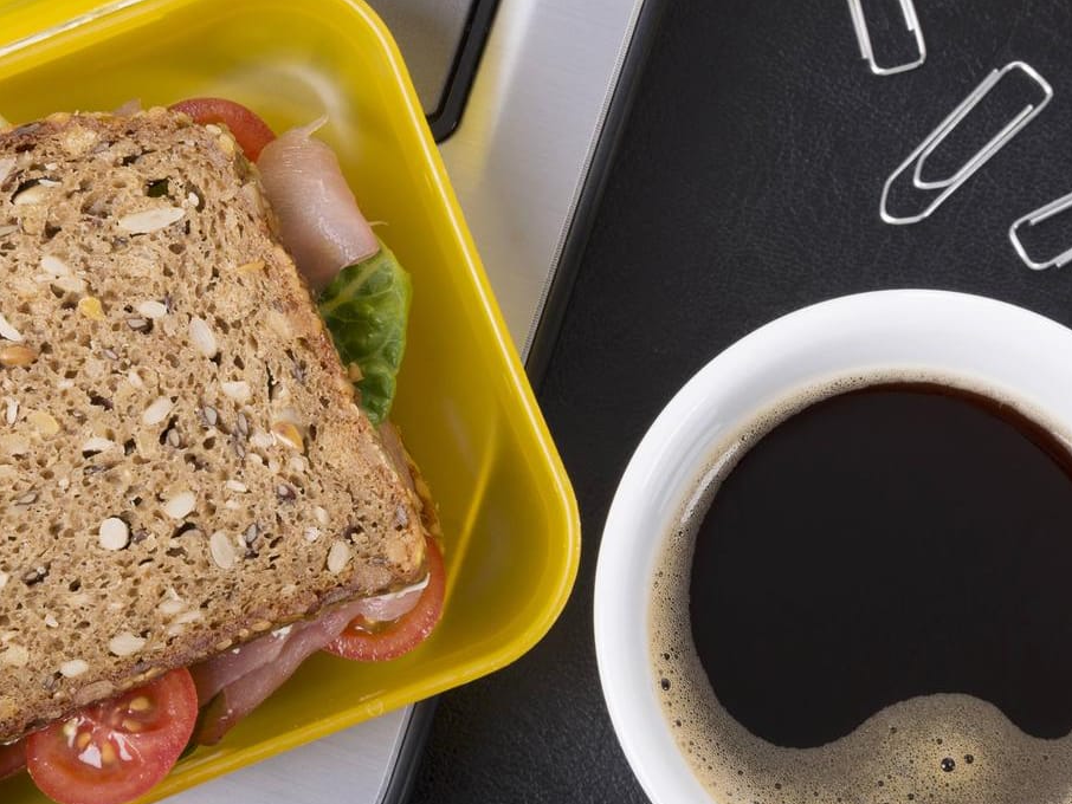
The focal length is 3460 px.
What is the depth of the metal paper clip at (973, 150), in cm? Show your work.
Edges: (882, 221), (1038, 71)
Actual size ≈ 3.0 cm
Size in pixels = √((1038 − 882)² + (221 − 71)²) = 216 px
Distance = focal length × actual size / size in pixels = 3460 × 3.0 / 216 = 48.1 cm
